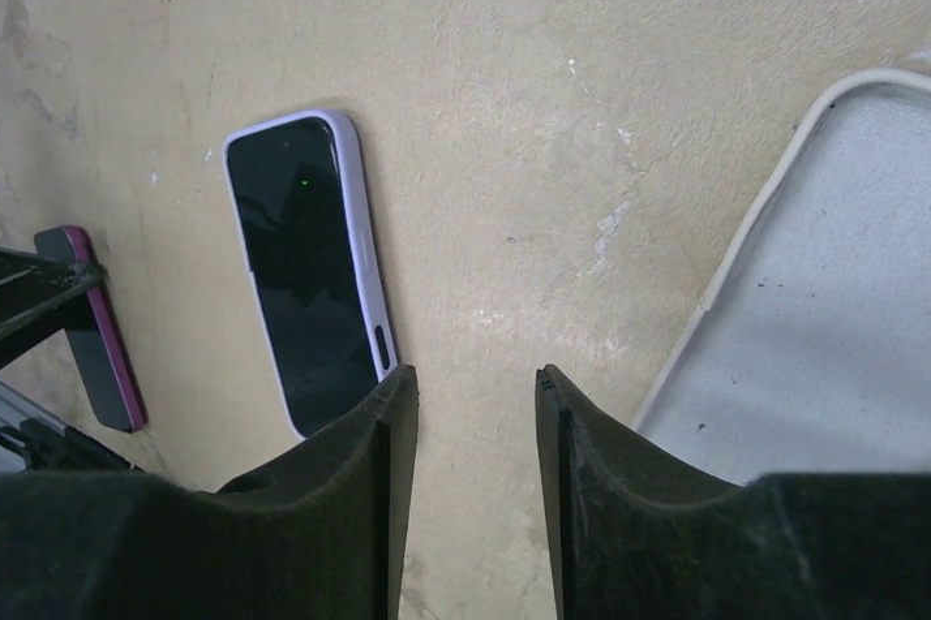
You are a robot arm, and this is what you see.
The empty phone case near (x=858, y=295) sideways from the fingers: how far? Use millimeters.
Maybe 102 millimeters right.
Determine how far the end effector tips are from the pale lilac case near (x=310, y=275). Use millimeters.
122 millimeters away.
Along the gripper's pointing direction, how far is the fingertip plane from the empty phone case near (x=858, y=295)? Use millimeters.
Close to 17 millimeters.
